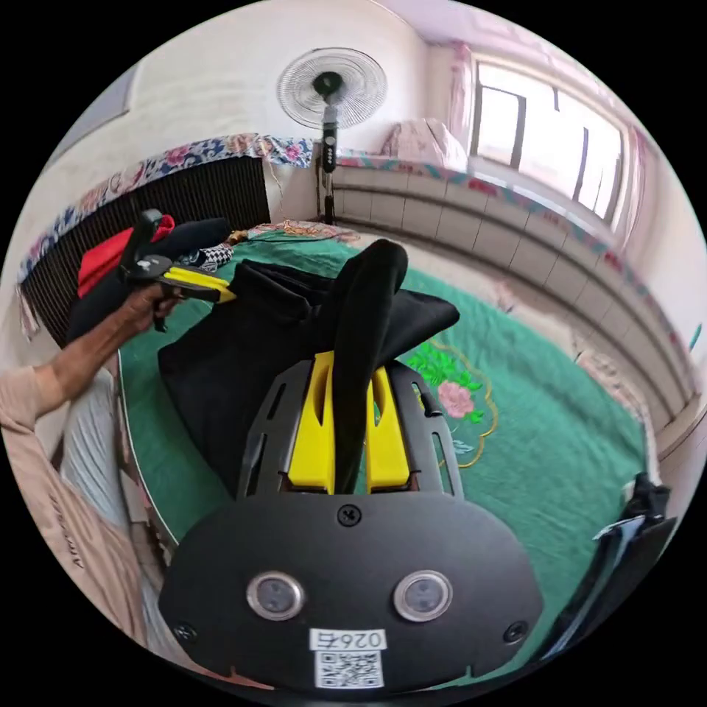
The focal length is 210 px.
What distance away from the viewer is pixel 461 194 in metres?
1.001

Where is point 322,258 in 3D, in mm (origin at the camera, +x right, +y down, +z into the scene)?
(-131, -378, 738)

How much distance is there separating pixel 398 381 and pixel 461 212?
1.565m

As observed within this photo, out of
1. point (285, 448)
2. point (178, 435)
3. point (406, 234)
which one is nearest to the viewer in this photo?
point (285, 448)

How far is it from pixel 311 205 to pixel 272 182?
54.6cm

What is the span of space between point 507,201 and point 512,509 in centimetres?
153.4

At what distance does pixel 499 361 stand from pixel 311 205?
6.470ft

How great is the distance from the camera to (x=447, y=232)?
1.239m

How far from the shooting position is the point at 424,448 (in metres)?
0.067

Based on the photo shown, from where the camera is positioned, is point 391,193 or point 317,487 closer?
point 317,487

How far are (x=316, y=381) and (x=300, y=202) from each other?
1954 millimetres

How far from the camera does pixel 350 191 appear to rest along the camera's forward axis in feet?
4.620

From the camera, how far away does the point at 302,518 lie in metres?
0.043

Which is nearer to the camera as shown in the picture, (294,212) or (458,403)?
(458,403)

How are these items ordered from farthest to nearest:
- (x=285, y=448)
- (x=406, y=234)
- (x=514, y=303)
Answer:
(x=406, y=234) > (x=514, y=303) > (x=285, y=448)

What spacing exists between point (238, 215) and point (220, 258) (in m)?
0.623

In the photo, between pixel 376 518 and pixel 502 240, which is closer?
pixel 376 518

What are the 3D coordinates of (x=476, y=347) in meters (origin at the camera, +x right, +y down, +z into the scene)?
(0.309, -0.023, 0.479)

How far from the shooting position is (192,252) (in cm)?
54.0

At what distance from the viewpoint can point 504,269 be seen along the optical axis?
1.151 meters

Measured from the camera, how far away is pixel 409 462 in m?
0.064

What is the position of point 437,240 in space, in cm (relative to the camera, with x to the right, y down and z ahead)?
(60.2, -86.5, 132.5)

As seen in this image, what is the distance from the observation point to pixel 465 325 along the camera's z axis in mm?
524
